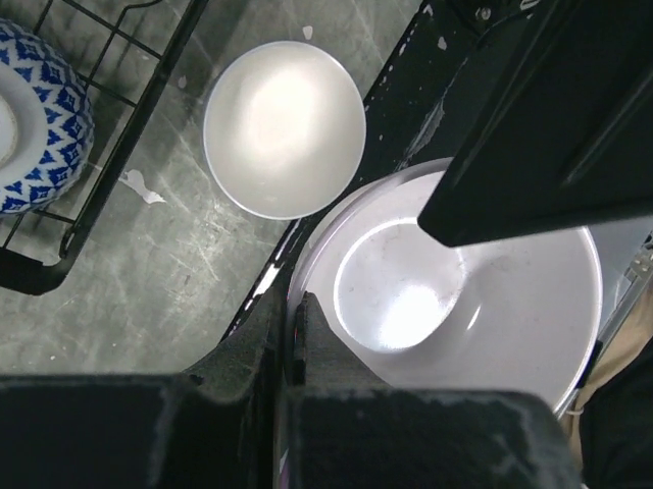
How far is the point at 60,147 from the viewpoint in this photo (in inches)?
9.54

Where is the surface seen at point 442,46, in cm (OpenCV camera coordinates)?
(10.5, -18.0, 40.2)

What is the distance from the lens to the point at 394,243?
17.3 centimetres

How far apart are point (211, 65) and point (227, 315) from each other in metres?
0.207

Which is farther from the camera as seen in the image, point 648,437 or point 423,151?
point 648,437

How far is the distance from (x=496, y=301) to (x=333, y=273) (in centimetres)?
6.9

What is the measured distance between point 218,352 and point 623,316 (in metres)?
0.774

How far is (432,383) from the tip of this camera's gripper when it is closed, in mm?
72

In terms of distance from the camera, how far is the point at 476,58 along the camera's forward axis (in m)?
0.420

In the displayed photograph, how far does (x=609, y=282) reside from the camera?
644mm

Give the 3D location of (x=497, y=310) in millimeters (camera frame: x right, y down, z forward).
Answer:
(69, 27, 179)

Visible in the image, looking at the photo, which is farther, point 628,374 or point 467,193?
point 628,374

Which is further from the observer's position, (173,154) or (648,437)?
(648,437)

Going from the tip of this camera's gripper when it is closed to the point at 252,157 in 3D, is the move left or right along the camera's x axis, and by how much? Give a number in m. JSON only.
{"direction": "left", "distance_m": 0.045}

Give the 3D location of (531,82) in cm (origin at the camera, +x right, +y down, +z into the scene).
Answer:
(4.6, -3.6, 9.9)

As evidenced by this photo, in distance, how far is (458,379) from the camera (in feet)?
0.583

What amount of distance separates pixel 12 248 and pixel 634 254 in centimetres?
75.5

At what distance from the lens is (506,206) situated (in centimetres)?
10.7

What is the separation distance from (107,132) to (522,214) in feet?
0.963

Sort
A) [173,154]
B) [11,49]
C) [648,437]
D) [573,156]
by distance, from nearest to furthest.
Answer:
[573,156]
[11,49]
[173,154]
[648,437]

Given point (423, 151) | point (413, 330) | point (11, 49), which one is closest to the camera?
point (413, 330)

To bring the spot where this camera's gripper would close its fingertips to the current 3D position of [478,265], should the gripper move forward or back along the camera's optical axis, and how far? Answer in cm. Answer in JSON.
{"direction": "forward", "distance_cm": 3.0}

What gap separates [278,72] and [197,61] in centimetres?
6.4

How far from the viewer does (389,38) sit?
379 millimetres

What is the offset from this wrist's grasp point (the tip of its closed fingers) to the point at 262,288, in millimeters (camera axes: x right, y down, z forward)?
(-47, 22, 248)

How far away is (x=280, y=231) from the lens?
0.389m

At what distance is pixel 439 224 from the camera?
0.385ft
